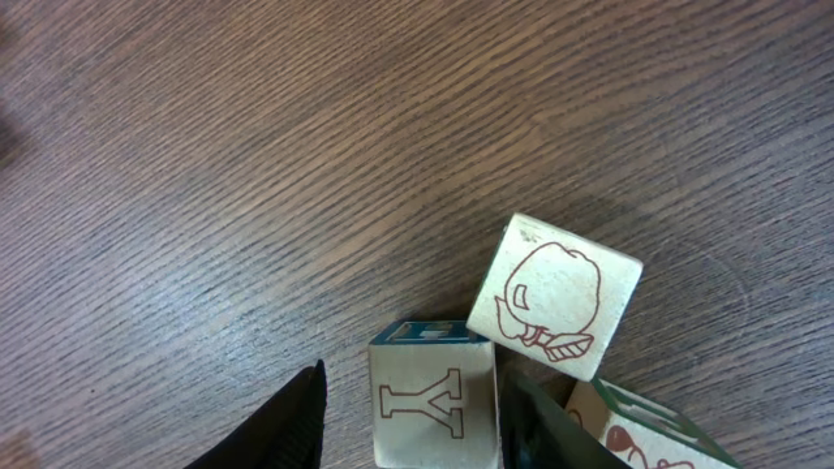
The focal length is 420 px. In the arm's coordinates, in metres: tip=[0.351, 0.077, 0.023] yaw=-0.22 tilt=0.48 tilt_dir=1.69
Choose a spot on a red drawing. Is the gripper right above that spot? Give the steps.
Red drawing: pixel (435, 403)
Spot straight below the gripper: (415, 382)
Offset right in the image ≈ 0.005 m
Offset up in the image ≈ -0.004 m
Image right, in the arm's axes = (cos(yaw), sin(yaw)) = (cos(-0.22), sin(-0.22)) = (0.976, -0.218)
Image up, in the arm's axes = (-sin(yaw), cos(yaw)) = (0.218, 0.976)
Move = offset right × image right + offset up × image up = 0.005 × (0.976, -0.218) + (-0.004) × (0.218, 0.976) = (0.004, -0.005) m
New position = tip + move = (0.351, 0.077) + (0.004, -0.005) = (0.355, 0.072) m
Distance to move = √(0.004² + (-0.005)²) = 0.006 m
Lined up (within 0.02 m)? 0.006 < 0.02, so yes
